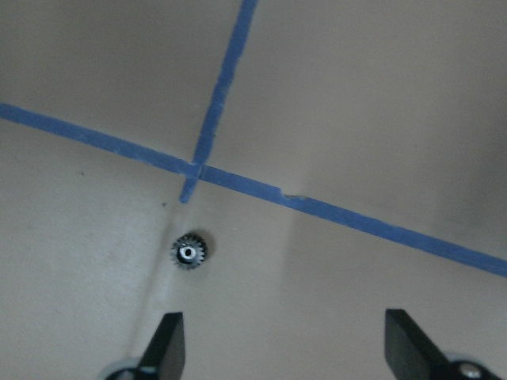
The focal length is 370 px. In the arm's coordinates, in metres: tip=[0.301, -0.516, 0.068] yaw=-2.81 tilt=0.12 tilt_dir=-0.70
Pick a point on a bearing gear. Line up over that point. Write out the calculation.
Bearing gear: pixel (188, 249)
Spot straight below the gripper: (281, 279)
Gap right in the image ~ -0.059 m
Gap up in the image ~ 0.020 m
Image right, in the arm's axes = (cos(yaw), sin(yaw)) = (cos(-2.81), sin(-2.81)) = (-0.946, -0.326)
Image up, in the arm's axes = (-sin(yaw), cos(yaw)) = (0.326, -0.946)
Move = gap right * image right + gap up * image up = -0.059 * (-0.946, -0.326) + 0.020 * (0.326, -0.946) = (0.062, 0.000) m
Goal = tip + move = (0.301, -0.516) + (0.062, 0.000) = (0.363, -0.516) m
Length of the move = sqrt(0.062**2 + 0.000**2) = 0.062 m
Lined up before moving (within 0.02 m)? 0.062 >= 0.02, so no
